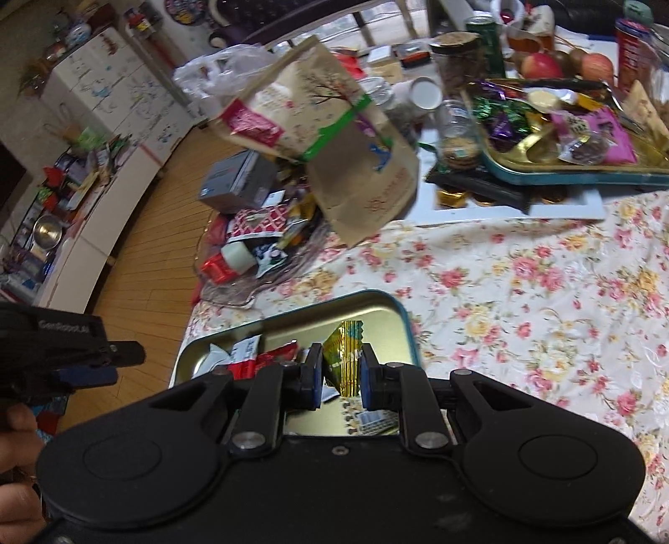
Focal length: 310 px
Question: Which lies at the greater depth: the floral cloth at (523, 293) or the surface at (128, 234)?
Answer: surface at (128, 234)

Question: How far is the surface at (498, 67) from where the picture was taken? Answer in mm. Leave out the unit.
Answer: 382

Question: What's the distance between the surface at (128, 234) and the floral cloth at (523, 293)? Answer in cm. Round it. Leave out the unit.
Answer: 199

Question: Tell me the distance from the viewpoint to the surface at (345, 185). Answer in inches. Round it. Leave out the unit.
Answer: 13

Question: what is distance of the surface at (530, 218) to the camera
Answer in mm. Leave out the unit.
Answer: 276

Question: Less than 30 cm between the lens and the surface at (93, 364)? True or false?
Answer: True

